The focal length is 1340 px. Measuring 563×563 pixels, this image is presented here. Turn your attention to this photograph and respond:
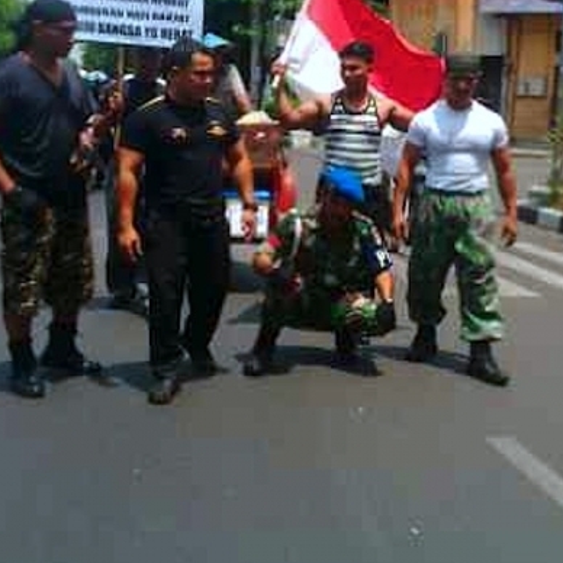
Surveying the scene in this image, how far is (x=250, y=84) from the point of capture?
40.9 m

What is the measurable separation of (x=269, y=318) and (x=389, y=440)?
1473 mm

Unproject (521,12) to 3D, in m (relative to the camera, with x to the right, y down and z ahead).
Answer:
(6.43, -7.21, 35.42)

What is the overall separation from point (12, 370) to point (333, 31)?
3.61m

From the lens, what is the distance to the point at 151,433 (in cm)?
586

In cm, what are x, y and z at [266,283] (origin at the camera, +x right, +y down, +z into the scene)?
(-8, 1, 730)

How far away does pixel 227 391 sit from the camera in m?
6.68

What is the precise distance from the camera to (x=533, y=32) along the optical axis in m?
36.0

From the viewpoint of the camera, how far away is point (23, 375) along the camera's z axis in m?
6.54

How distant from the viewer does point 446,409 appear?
21.0ft

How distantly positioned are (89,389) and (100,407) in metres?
0.35

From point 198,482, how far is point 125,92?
3987mm

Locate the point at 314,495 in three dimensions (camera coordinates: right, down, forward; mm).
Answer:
(123, 805, 5045)

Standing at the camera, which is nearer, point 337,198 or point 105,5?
point 337,198

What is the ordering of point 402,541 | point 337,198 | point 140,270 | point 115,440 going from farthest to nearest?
point 140,270
point 337,198
point 115,440
point 402,541

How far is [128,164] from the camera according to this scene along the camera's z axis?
6.48 m

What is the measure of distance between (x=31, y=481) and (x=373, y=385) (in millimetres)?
2241

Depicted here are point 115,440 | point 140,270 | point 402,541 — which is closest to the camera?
point 402,541

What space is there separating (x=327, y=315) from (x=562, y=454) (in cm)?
187

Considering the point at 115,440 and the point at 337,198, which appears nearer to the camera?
the point at 115,440

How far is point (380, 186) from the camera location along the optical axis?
7.97 m

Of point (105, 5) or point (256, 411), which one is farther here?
point (105, 5)

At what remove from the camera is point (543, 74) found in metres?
35.9
